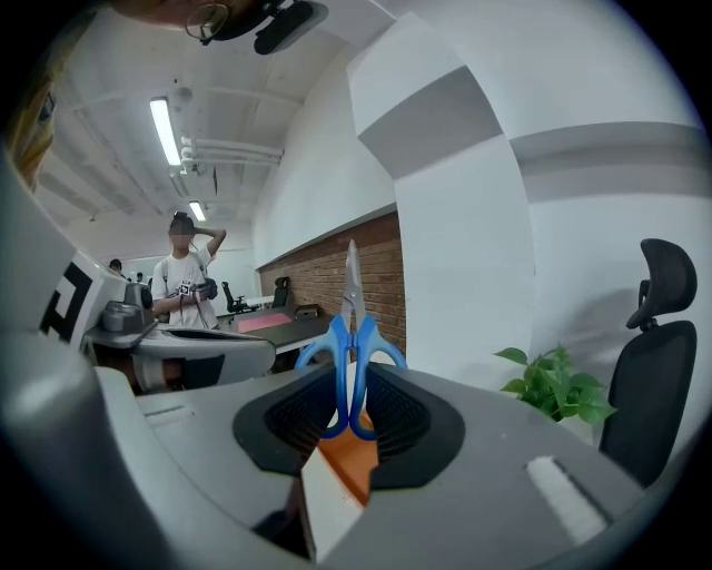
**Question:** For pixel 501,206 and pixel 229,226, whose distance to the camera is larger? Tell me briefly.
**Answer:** Looks like pixel 229,226.

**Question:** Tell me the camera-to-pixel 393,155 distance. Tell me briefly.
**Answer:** That's 49 cm.

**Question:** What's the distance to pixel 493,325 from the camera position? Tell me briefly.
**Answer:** Depth: 37 cm.

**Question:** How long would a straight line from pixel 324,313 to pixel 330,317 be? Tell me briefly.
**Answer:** Looks like 17 cm.

